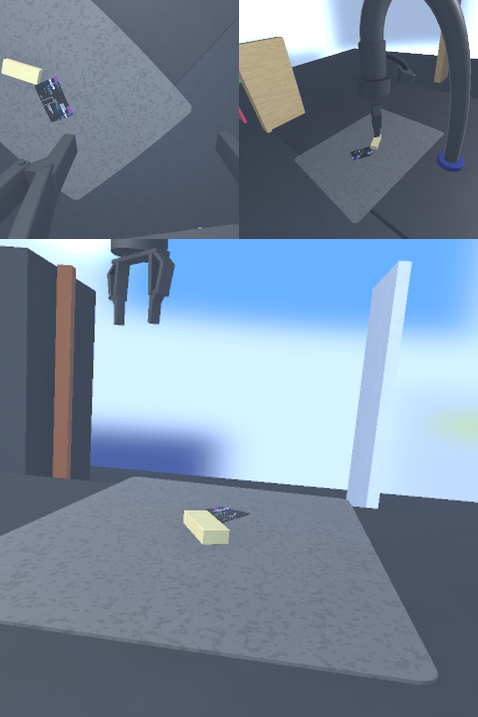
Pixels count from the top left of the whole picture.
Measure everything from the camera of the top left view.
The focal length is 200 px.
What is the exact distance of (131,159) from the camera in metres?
0.438

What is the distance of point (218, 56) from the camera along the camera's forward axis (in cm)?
101.2

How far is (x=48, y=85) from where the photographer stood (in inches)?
14.55

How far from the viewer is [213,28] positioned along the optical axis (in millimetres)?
316

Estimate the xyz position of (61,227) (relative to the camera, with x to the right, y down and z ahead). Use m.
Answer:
(-0.581, 1.080, 1.705)

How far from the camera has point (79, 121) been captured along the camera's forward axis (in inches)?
15.80

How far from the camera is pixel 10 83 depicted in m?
0.370

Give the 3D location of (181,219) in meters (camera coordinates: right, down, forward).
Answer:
(0.562, 0.950, 1.617)

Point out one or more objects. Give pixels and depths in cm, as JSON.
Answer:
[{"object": "block", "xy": [21, 71], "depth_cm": 34.2}, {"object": "card", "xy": [53, 99], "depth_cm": 38.1}]

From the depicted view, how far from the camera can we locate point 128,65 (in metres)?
0.351

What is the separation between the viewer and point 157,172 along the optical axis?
1367 mm

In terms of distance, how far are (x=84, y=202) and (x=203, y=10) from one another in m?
1.578
